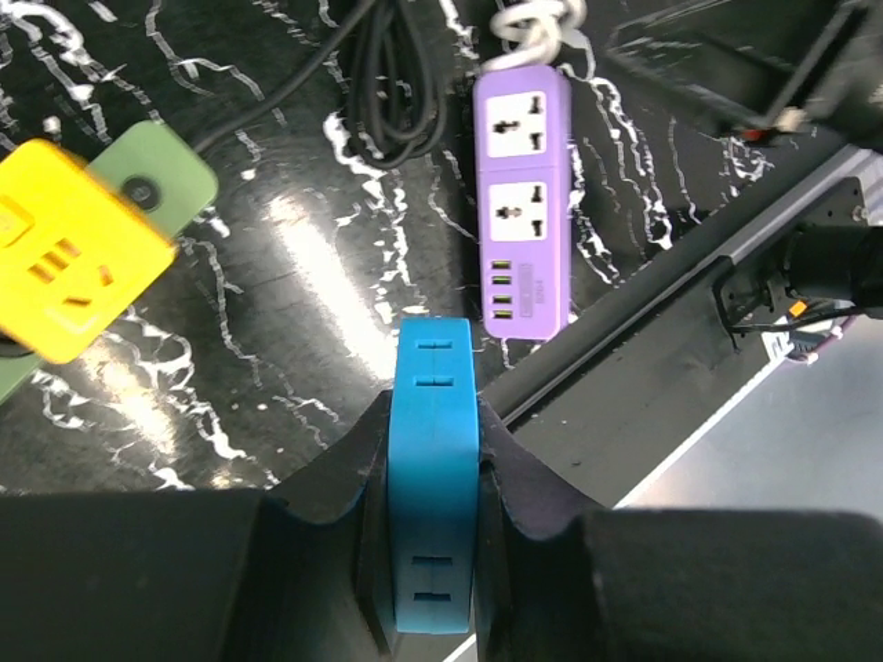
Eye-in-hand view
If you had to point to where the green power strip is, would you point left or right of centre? left
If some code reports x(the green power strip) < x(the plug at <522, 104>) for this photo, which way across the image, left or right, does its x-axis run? right
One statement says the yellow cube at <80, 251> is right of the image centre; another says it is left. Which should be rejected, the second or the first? the first
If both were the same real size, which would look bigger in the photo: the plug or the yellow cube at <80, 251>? the yellow cube
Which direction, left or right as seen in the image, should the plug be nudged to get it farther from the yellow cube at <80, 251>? right
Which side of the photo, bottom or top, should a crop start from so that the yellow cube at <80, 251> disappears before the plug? bottom
